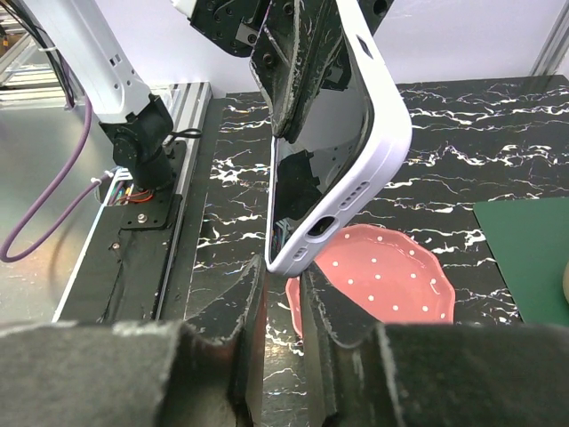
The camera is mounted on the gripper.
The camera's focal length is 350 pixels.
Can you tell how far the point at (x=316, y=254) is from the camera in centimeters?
11.5cm

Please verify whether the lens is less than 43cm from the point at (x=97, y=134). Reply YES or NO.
NO

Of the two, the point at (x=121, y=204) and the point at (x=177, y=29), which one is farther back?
the point at (x=177, y=29)

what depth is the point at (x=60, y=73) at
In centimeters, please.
70.3cm

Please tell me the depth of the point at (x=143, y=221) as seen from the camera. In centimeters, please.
51.9cm

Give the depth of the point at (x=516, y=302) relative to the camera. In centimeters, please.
41.4cm

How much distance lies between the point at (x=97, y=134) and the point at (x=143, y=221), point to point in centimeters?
28.1cm

